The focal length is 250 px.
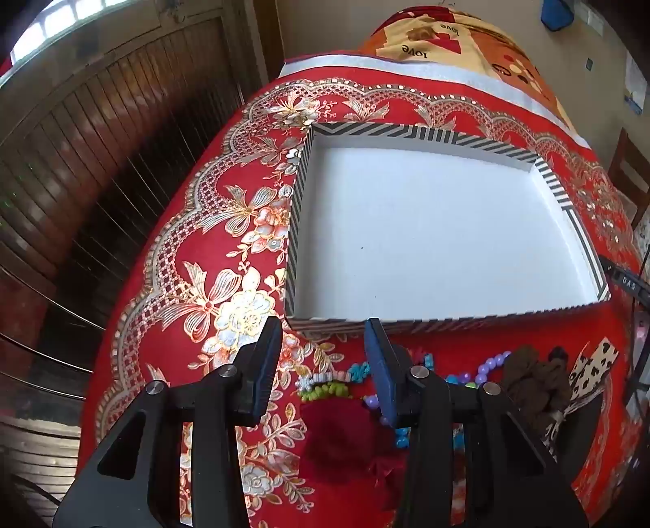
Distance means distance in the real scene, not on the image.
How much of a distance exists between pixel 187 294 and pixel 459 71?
544mm

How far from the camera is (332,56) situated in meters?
0.346

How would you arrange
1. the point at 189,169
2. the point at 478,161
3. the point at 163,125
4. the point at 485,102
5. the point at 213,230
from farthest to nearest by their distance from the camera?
1. the point at 189,169
2. the point at 163,125
3. the point at 485,102
4. the point at 478,161
5. the point at 213,230

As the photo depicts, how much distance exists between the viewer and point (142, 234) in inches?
13.87

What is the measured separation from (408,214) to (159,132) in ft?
1.407

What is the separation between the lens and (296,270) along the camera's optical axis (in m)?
0.181

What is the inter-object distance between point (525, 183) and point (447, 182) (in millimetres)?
140

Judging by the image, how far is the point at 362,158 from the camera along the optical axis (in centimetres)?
26.8

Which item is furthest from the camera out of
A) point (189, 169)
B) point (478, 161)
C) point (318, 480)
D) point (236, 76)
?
point (236, 76)

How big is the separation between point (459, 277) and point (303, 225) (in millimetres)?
141

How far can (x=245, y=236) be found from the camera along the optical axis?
0.228m

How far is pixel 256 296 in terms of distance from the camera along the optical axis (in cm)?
19.7

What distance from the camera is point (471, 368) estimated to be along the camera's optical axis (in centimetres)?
15.4

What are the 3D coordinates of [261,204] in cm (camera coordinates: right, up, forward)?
(-6.1, 6.4, 24.7)

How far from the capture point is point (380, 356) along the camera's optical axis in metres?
0.090

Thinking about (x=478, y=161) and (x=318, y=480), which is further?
(x=478, y=161)

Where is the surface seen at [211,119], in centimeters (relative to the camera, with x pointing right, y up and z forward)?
(-25.1, 33.5, 46.2)

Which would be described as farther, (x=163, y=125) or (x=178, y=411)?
(x=163, y=125)

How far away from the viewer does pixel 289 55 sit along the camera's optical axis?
0.583 m

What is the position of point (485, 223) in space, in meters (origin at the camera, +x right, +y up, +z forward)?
(0.168, 0.045, 0.216)

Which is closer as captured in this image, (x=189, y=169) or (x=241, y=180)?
(x=241, y=180)

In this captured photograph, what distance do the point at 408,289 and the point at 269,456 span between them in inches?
6.43

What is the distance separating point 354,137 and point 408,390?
27.5 centimetres
